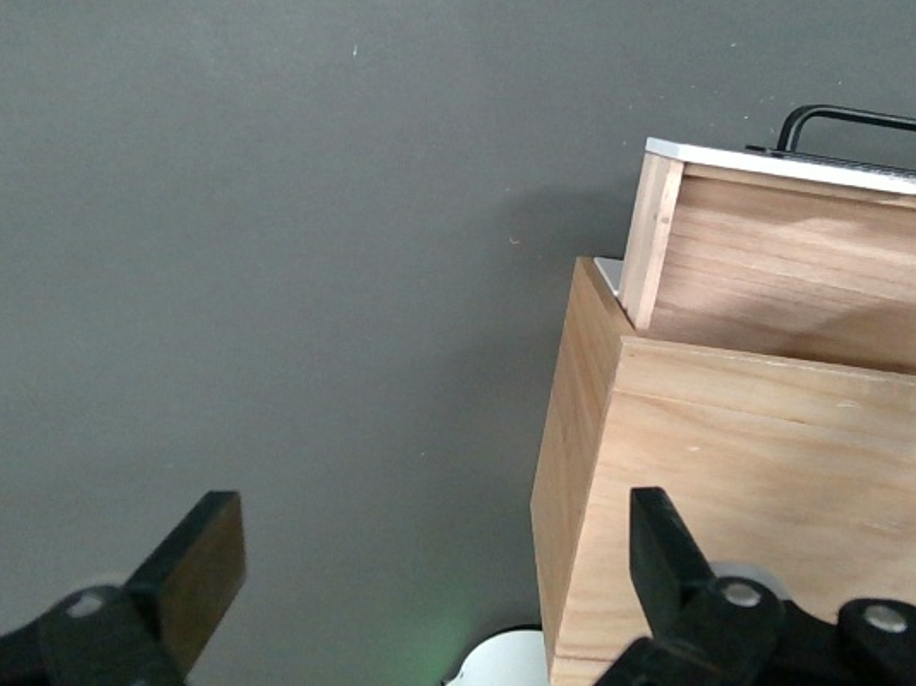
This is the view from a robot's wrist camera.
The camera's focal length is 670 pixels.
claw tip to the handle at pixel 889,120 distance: 38 centimetres
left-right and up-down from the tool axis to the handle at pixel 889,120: 26 centimetres right and 14 centimetres up
